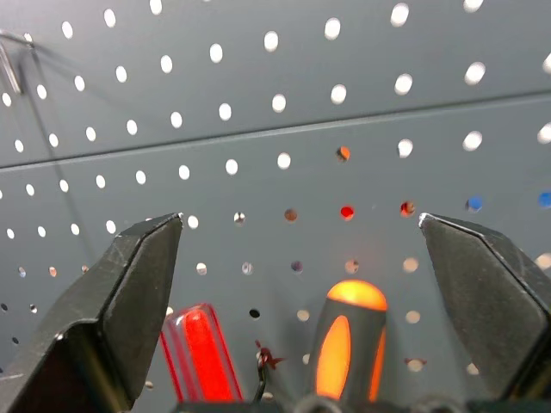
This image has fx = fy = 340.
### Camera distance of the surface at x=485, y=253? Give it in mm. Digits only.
76

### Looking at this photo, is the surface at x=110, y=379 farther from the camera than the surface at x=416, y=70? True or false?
False

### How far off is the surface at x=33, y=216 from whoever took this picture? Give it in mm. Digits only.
199

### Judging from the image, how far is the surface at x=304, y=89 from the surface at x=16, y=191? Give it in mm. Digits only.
180

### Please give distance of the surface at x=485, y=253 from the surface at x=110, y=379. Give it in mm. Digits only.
84

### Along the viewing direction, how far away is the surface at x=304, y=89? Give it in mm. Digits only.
145

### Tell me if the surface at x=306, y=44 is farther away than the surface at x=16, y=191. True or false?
False

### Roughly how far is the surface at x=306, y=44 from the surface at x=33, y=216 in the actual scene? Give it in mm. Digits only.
183

